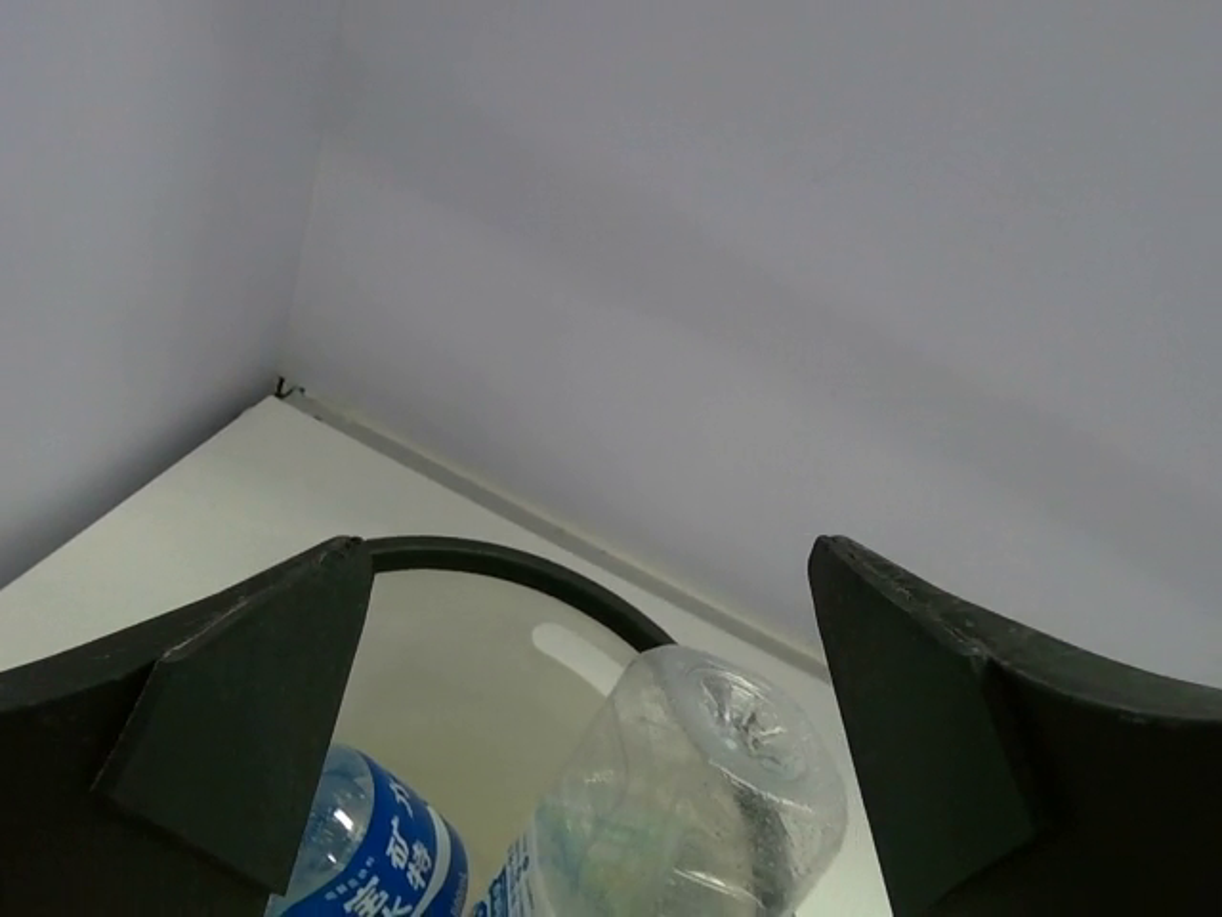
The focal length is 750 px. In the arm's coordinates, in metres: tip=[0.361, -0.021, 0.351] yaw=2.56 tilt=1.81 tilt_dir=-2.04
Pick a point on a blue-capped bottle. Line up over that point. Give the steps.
Blue-capped bottle: at (379, 854)
Going straight down, the gripper lands at: (399, 886)
Offset right in the image ≈ -0.010 m
Offset up in the image ≈ 0.006 m
Image right, in the arm's axes = (cos(yaw), sin(yaw)) = (cos(2.56), sin(2.56)) = (-0.836, 0.549)
Image up, in the arm's axes = (-sin(yaw), cos(yaw)) = (-0.549, -0.836)
Move = offset right · image right + offset up · image up = -0.010 · (-0.836, 0.549) + 0.006 · (-0.549, -0.836) = (0.005, -0.011) m
Target = tip + move = (0.361, -0.021) + (0.005, -0.011) = (0.366, -0.032) m
Distance to move = √(0.005² + (-0.011)²) = 0.012 m
Lined up before moving (within 0.02 m)? 0.012 < 0.02, so yes
